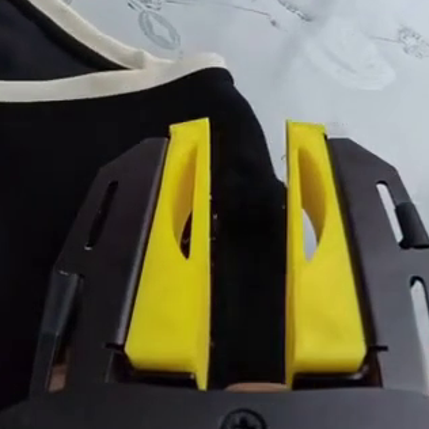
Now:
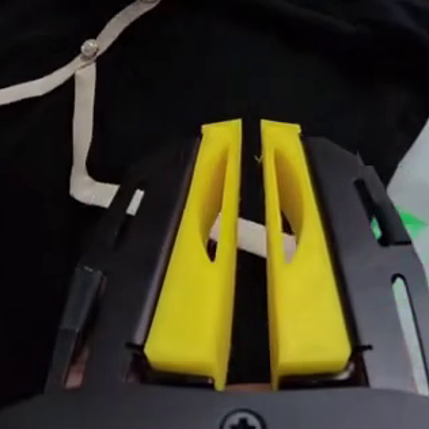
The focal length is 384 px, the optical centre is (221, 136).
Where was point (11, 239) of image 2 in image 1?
out of view
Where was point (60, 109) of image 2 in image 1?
out of view
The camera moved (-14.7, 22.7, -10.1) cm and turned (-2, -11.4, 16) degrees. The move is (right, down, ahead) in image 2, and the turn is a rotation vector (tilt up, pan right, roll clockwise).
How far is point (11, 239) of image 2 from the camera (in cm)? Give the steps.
In image 1: out of view, so can't triangulate
Estimated depth ≈ 21.9 cm
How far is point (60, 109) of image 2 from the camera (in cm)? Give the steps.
In image 1: out of view, so can't triangulate
Estimated depth ≈ 25.5 cm
